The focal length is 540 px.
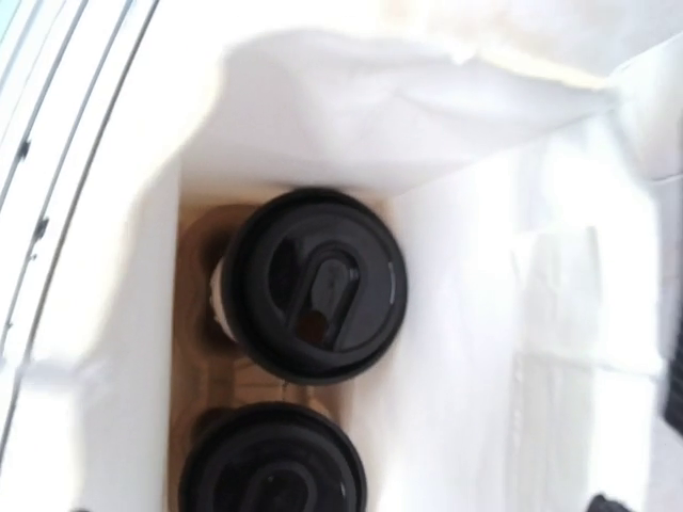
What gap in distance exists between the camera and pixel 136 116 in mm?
351

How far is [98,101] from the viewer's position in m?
0.34

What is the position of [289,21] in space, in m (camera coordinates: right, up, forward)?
(-0.034, 0.173, 0.383)

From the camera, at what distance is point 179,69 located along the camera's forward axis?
36.0cm

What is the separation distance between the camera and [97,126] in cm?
34.4

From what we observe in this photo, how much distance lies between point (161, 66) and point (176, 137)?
52 mm

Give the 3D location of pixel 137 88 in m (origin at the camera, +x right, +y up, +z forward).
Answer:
(-0.136, 0.115, 0.352)

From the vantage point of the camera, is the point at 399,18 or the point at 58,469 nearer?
the point at 58,469

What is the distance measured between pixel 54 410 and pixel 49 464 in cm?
3.8

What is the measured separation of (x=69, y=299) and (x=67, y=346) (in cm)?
3.1

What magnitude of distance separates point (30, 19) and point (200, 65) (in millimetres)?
125

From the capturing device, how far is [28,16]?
1.083ft

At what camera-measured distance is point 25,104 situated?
0.33m

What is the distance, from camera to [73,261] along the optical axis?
336 mm

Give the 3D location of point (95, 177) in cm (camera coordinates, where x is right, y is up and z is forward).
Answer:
(-16.0, 5.3, 34.3)

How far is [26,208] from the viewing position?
0.33 m

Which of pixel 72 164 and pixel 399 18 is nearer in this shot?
pixel 72 164

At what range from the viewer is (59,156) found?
1.102 ft

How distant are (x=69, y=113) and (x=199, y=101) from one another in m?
0.09

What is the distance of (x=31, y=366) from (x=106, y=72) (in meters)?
0.20

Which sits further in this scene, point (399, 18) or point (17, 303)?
point (399, 18)
